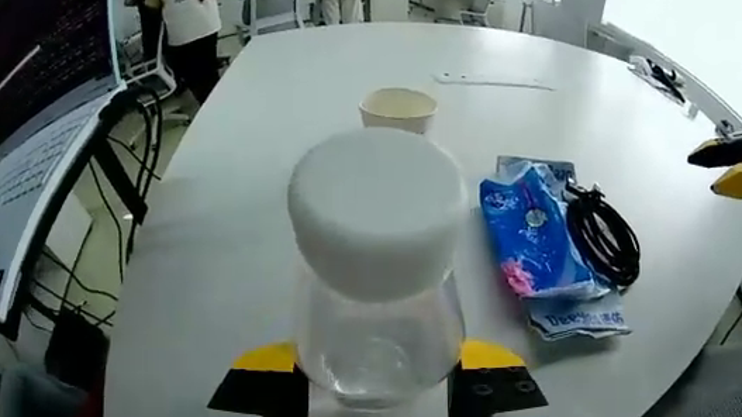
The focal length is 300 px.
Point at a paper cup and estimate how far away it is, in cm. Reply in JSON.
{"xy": [411, 103], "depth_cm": 28.6}
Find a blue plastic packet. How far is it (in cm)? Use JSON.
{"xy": [542, 265], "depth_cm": 21.0}
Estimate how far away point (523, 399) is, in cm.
6.2
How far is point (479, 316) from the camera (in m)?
0.209
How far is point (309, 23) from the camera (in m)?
2.467
